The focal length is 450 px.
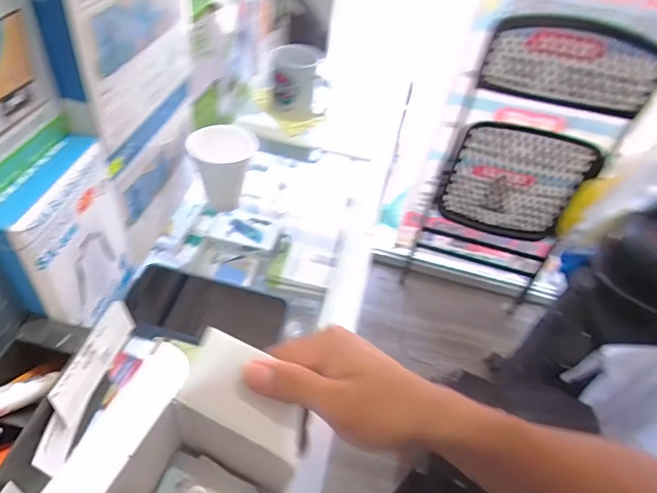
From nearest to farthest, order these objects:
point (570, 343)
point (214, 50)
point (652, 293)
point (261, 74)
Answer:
point (214, 50)
point (261, 74)
point (652, 293)
point (570, 343)

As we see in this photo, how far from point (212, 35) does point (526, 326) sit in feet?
5.058

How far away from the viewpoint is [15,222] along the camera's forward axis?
0.909ft

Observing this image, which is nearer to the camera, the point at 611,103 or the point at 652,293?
the point at 652,293

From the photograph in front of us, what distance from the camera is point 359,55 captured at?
1.716m

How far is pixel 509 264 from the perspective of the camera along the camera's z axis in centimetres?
181.6

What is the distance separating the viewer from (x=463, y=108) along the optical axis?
4.452 ft

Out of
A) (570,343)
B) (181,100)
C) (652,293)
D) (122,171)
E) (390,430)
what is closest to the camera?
(390,430)

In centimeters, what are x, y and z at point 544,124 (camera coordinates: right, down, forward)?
(71.6, -40.6, 153.4)

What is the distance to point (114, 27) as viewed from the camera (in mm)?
330

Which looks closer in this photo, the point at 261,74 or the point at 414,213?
the point at 261,74

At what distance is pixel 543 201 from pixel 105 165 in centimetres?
148.4

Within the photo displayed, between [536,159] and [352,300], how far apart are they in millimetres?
824

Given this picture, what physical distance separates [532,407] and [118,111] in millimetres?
1051

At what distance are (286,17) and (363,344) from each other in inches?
28.87

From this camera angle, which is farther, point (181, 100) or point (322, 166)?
point (322, 166)

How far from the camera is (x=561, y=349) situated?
1181mm

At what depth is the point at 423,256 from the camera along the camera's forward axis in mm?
1899

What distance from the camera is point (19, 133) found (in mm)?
293

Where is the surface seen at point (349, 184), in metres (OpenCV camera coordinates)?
(0.058, -0.179, 1.293)

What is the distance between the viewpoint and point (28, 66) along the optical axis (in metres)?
0.287

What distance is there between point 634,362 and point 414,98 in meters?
1.068

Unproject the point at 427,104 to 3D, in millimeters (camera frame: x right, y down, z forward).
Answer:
(342, -495, 1575)
